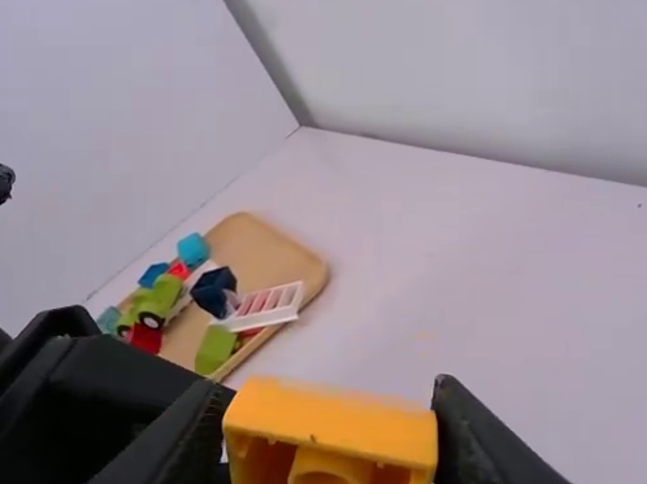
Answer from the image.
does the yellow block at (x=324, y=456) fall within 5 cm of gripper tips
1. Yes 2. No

1

